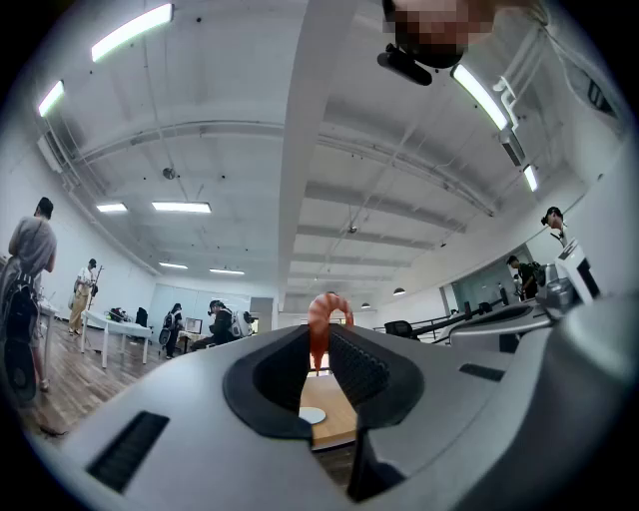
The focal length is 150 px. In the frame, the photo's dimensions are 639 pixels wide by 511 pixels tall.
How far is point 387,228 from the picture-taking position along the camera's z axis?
4171mm

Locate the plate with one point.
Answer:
(314, 414)

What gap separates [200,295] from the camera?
458.6 cm

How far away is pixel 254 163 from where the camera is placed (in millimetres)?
2304

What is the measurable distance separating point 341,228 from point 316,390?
386.9cm

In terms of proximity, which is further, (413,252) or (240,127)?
(413,252)

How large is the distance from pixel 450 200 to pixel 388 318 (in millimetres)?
5856

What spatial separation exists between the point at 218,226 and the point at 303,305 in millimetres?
4992

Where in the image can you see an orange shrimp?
(322, 322)

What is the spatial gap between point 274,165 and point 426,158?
2.662m

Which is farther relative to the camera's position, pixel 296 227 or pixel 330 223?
pixel 330 223

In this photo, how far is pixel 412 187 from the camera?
9.134 ft

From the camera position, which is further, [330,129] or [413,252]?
[413,252]

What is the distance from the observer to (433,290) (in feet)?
17.042

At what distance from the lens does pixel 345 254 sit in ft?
17.787

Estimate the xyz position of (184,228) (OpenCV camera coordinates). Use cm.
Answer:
(-395.0, -73.4, 359.5)

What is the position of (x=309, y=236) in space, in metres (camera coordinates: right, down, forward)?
(-0.244, -0.489, 4.364)

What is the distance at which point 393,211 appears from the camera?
326.0cm

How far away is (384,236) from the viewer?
455.0cm
